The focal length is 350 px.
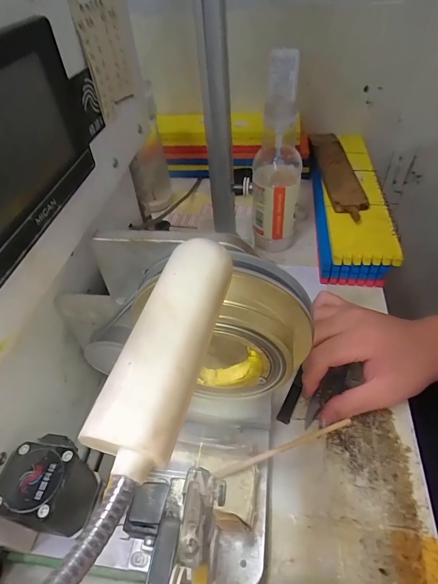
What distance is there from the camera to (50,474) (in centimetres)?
21.7

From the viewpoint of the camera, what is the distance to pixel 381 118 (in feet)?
2.098

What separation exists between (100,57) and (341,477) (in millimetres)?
387

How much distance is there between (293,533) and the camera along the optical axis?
0.920 ft

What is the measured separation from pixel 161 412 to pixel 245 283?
11.8cm

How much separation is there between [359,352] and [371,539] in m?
0.144

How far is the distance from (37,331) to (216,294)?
193 millimetres

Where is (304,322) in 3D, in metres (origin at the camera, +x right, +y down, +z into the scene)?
(0.053, 0.019, 0.218)

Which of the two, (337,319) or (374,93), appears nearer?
(337,319)

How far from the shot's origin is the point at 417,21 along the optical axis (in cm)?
47.5

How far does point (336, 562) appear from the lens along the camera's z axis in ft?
0.870

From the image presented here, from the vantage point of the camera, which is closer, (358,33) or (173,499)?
(173,499)

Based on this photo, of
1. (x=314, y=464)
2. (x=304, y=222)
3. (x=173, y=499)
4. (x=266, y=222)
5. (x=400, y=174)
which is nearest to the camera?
(x=173, y=499)

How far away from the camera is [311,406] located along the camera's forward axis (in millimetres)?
350

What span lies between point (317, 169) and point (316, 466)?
0.409m

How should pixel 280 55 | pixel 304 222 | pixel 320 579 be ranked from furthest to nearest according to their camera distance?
pixel 304 222, pixel 280 55, pixel 320 579

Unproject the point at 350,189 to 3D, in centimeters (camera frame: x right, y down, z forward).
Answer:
(18.9, -14.7, 50.4)

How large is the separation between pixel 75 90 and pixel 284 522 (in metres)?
0.353

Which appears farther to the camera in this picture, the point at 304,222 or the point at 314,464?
the point at 304,222

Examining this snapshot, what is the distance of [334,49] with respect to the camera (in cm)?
52.5

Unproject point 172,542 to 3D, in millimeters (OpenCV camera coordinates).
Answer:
(-22, 120, 169)

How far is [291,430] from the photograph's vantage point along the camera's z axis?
0.335 m

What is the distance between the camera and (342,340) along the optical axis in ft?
1.060
